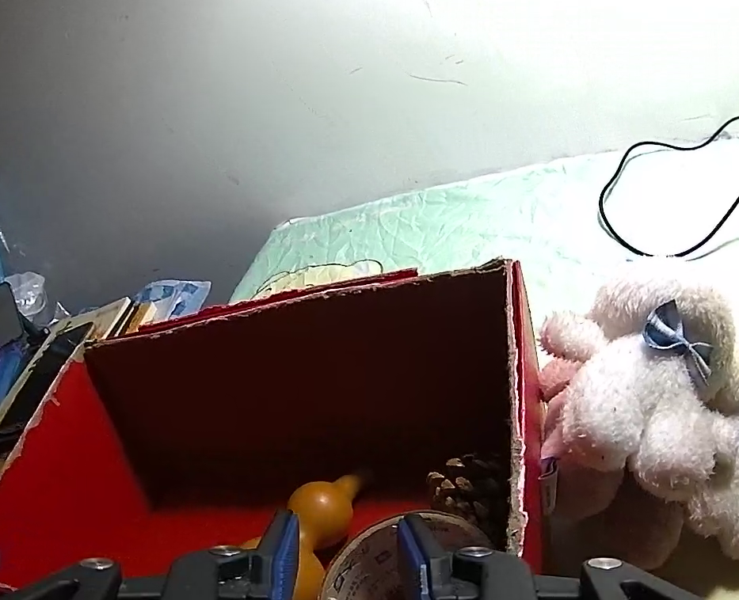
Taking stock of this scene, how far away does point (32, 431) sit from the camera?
32.0 centimetres

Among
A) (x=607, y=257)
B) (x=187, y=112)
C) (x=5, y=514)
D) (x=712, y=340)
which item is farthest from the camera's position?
(x=187, y=112)

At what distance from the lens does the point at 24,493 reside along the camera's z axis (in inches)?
11.82

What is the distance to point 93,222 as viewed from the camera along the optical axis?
81.0cm

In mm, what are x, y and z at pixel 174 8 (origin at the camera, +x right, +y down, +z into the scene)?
(-228, -360, 618)

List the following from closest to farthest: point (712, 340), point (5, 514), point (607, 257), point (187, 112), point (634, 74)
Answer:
point (712, 340) < point (5, 514) < point (607, 257) < point (634, 74) < point (187, 112)

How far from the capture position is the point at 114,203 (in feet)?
2.581

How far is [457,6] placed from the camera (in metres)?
0.574

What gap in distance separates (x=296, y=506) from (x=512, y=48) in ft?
1.699

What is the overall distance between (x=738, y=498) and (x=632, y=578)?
0.667 feet

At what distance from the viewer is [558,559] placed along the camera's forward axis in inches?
10.70

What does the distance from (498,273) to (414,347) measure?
0.220ft

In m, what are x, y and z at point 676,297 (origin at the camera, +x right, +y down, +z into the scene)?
(0.131, -0.005, 0.226)

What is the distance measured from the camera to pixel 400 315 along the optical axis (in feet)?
1.002

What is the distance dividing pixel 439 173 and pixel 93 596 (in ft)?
2.145

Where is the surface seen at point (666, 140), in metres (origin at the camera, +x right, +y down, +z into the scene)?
(0.337, -0.192, 0.593)

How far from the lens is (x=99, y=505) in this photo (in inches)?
14.07

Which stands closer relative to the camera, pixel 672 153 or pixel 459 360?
pixel 459 360

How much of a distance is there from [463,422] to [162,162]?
58.4 cm

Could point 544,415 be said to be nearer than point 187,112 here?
Yes

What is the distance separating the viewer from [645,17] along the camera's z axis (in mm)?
531

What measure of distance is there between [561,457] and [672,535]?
70mm

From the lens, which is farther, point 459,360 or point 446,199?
point 446,199
